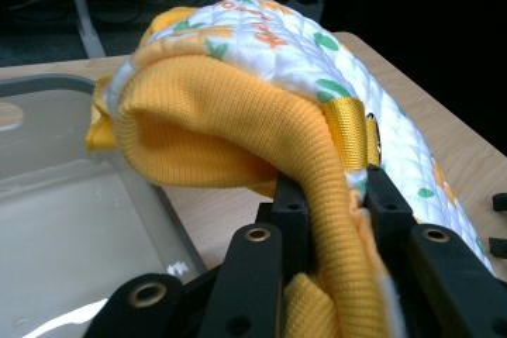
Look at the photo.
The grey bin at pixel (64, 204) would linger in the frame longest under a pan in which direction, right or left? left
Would the test x < width / 2 evaluate to true for the grey bin at pixel (64, 204)? yes
